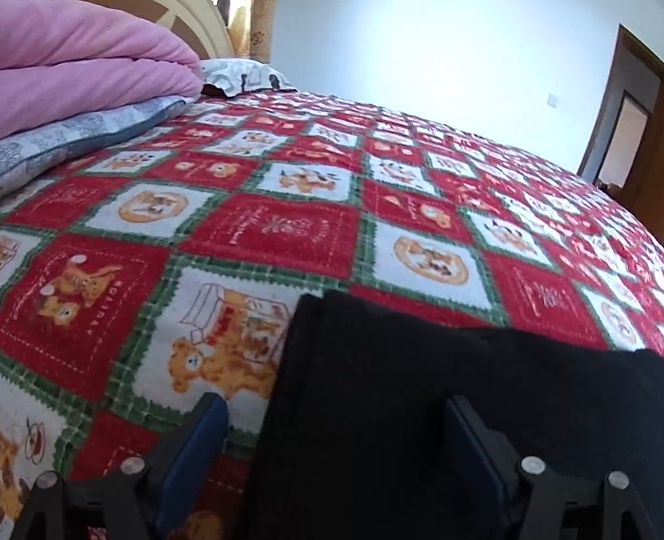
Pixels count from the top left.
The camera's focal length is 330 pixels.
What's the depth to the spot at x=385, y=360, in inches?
4.0 in
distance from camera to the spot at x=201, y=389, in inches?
4.4 in
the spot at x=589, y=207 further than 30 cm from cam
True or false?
True
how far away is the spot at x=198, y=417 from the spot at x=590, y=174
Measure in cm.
484.5 cm
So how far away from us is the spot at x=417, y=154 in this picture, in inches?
19.8 in
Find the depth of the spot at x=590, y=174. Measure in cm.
324.1 cm
